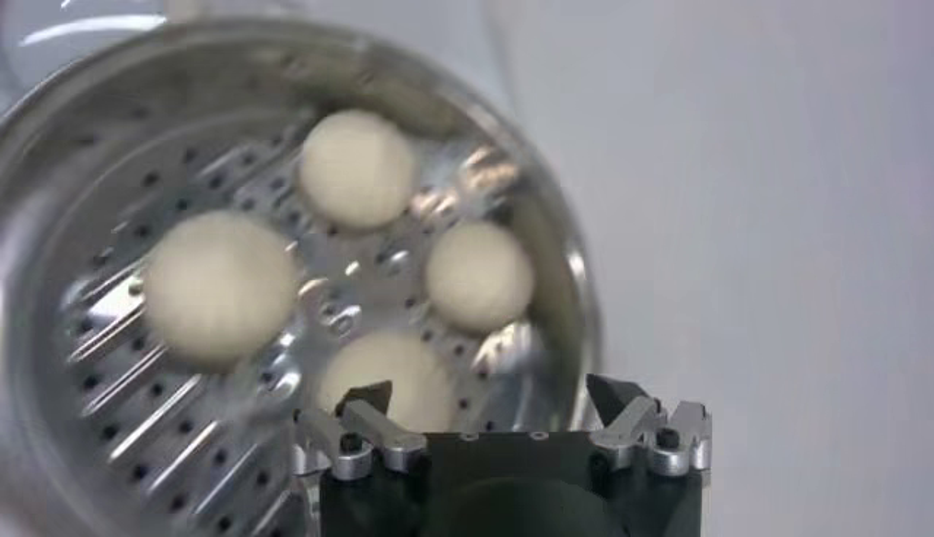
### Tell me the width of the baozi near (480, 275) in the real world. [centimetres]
Just about 6.6 cm.

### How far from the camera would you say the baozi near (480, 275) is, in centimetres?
29.7 cm or so.

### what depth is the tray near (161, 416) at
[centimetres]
It's roughly 23.5 cm from the lens.

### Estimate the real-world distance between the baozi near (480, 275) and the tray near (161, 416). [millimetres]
185 mm

